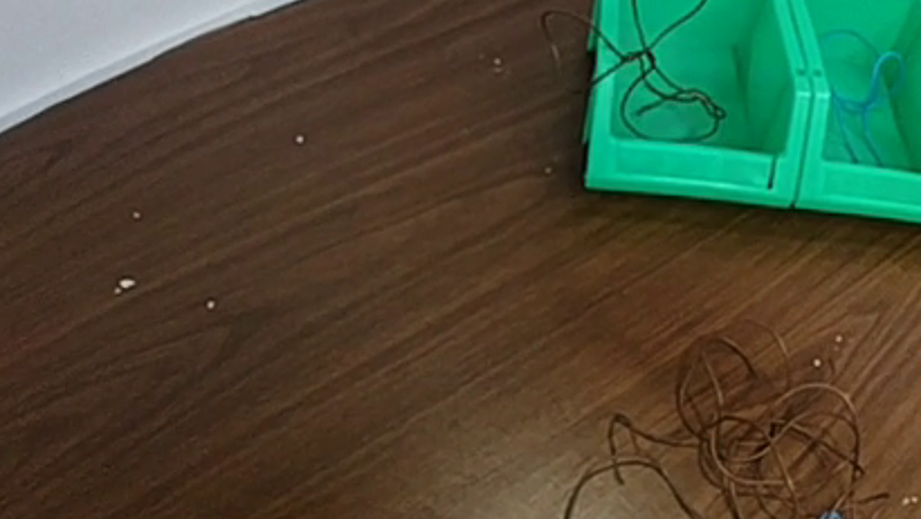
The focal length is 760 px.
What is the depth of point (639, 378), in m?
0.373
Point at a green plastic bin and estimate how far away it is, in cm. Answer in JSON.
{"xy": [735, 52], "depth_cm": 52.8}
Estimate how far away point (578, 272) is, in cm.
40.9
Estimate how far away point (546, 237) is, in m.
0.421
